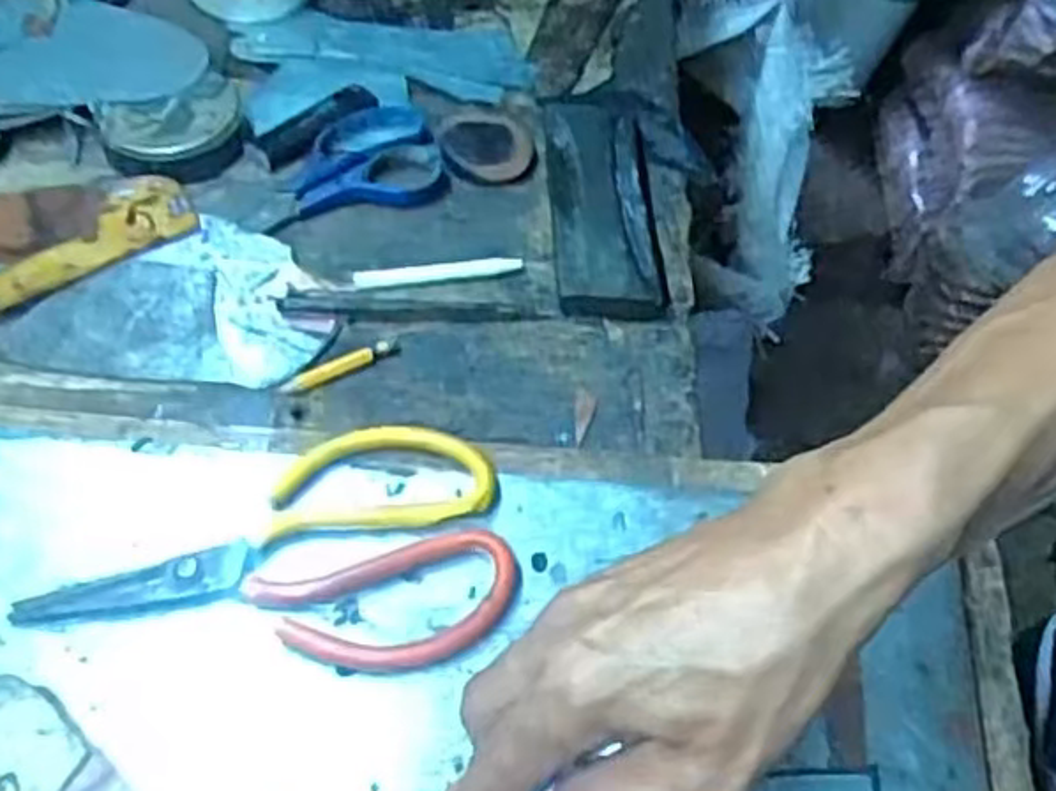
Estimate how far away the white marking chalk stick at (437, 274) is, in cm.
55.3
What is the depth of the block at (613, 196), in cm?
58.5
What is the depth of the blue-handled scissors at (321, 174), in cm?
58.7
